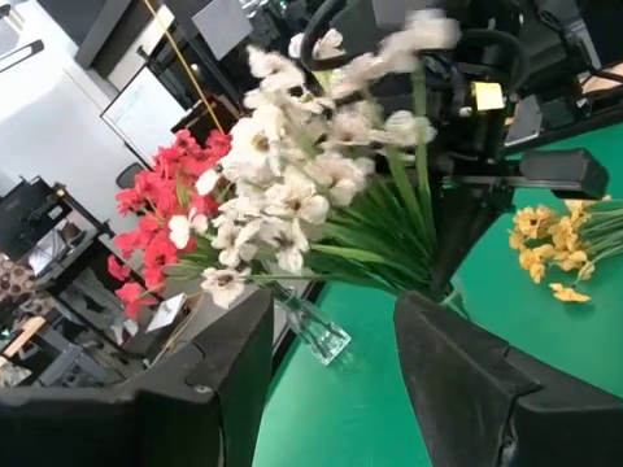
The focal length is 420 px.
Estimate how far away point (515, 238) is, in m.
0.49
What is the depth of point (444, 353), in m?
0.08
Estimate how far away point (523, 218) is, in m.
0.48
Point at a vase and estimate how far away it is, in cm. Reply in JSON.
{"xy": [322, 335], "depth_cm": 58.0}
